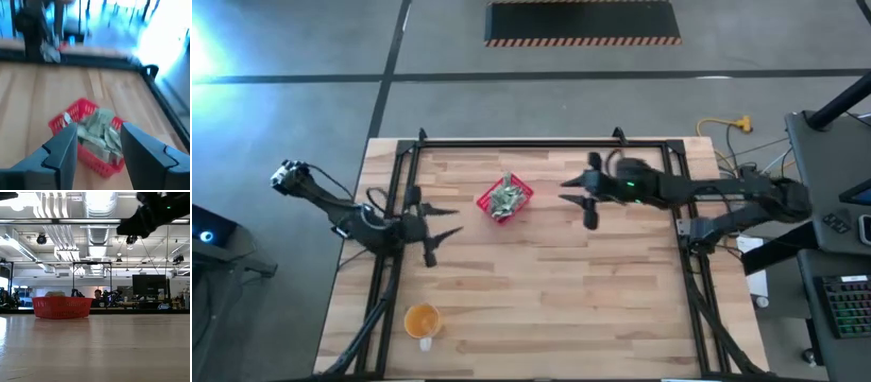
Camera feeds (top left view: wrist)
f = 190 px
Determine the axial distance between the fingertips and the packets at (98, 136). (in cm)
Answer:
19.9 cm
